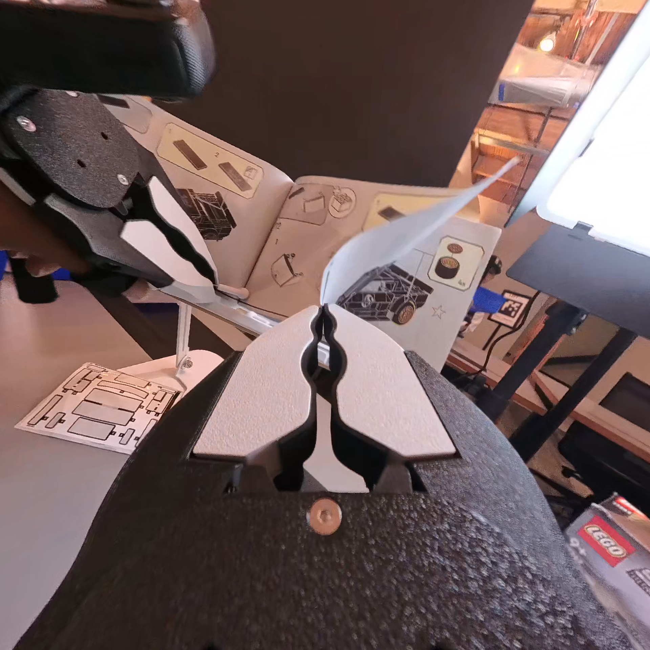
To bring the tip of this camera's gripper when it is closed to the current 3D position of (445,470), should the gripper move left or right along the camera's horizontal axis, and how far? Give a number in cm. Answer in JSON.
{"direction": "right", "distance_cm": 2.7}

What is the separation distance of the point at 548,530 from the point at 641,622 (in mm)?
361

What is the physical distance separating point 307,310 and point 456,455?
7.7 cm

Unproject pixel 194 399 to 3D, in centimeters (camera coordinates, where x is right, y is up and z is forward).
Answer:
(-3.7, -2.1, 7.8)

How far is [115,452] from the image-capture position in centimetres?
25.1

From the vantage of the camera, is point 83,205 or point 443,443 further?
point 83,205

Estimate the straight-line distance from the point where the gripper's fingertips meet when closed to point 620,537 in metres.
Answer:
0.350

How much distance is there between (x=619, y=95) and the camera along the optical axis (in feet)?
0.747

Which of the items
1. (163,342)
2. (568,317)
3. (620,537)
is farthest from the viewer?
(163,342)

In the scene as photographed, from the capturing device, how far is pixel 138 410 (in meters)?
0.286

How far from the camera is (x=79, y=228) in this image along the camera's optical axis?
0.440ft

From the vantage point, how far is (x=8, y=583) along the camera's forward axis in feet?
0.529

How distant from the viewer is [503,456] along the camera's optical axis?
0.063 metres

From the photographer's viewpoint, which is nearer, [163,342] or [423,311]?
[423,311]

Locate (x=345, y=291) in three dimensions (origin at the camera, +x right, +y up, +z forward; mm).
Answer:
(11, 19, 155)

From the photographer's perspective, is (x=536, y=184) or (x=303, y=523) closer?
(x=303, y=523)

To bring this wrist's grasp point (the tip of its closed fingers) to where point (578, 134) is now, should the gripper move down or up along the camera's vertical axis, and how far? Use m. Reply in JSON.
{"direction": "up", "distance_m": 0.149}

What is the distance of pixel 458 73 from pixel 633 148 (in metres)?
0.168

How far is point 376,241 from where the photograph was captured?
14.4cm

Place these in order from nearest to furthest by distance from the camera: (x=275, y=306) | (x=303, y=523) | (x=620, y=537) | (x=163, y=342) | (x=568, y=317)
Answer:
(x=303, y=523) < (x=275, y=306) < (x=620, y=537) < (x=568, y=317) < (x=163, y=342)

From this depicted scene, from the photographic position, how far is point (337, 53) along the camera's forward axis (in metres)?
0.257

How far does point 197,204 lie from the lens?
9.30 inches

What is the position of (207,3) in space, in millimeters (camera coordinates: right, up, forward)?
(-112, 307, 260)

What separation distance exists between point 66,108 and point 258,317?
0.521 feet

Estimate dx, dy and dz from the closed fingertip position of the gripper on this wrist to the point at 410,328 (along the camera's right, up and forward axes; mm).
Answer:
(58, -10, 42)

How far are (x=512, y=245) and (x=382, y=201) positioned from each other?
3.992 meters

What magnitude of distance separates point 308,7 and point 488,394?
0.495m
